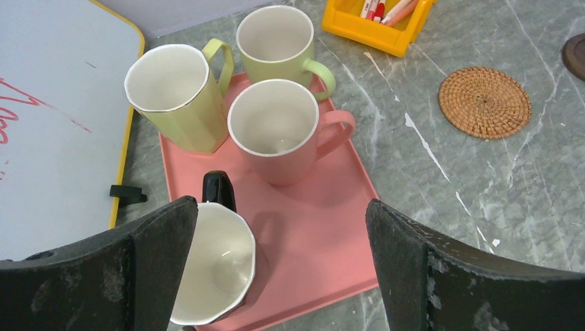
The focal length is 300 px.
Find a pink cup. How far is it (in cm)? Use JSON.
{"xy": [276, 124], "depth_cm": 32.6}
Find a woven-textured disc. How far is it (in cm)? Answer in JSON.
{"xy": [484, 100], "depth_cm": 36.8}
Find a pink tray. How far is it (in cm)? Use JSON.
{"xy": [305, 216], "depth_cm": 33.0}
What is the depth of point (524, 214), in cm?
31.4
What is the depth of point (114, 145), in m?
0.351
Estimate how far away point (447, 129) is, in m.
0.362
